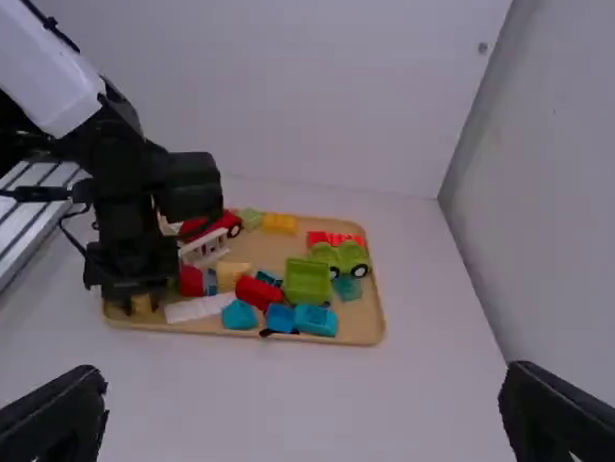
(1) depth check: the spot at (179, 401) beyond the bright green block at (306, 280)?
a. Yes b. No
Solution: b. No
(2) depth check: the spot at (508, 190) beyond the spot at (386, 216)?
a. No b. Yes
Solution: a. No
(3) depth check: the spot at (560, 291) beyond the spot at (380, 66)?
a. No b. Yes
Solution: a. No
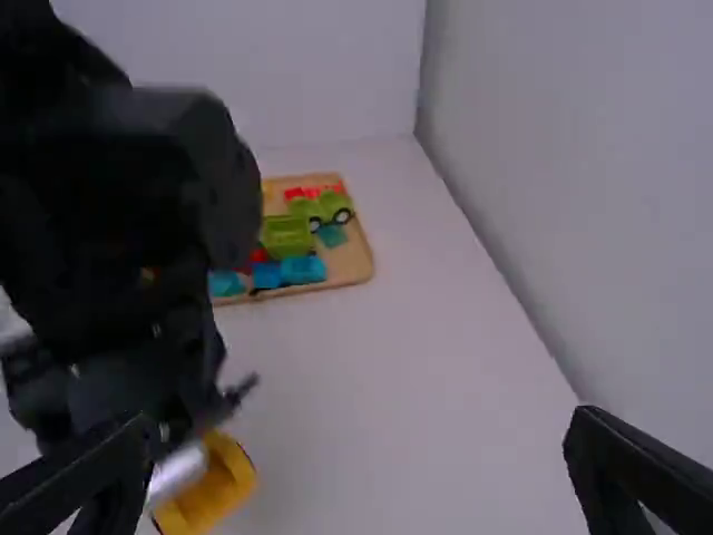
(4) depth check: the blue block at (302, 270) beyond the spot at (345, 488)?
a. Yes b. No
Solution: a. Yes
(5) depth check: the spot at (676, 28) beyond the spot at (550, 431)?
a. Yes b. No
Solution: b. No
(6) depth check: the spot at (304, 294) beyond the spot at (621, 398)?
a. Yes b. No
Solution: a. Yes
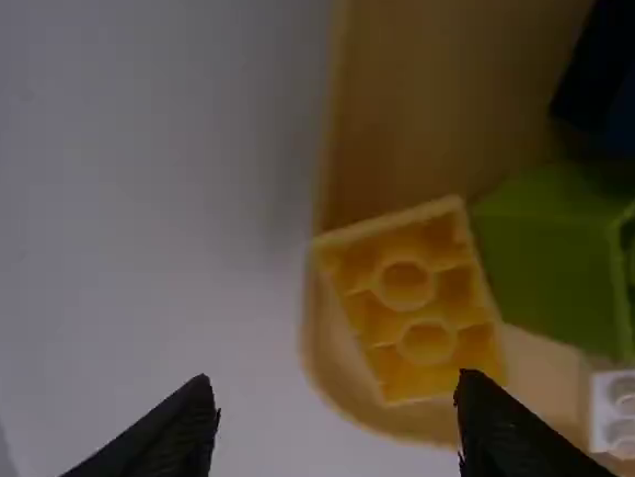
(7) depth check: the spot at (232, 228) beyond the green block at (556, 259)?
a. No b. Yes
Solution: b. Yes
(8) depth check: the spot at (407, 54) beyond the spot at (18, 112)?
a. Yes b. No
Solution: b. No
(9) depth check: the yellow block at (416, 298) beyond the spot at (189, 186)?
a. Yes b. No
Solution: b. No
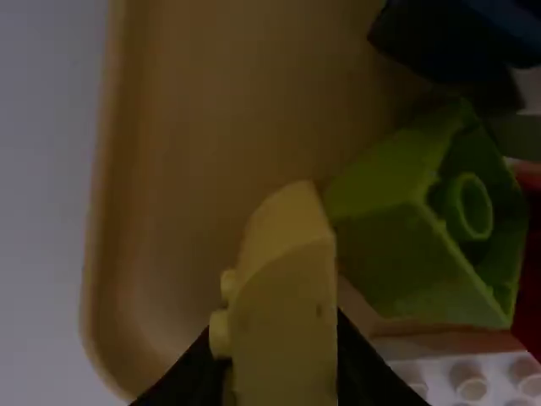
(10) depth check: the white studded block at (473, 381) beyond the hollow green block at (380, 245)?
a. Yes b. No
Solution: a. Yes
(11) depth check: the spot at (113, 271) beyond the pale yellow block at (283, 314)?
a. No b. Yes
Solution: b. Yes
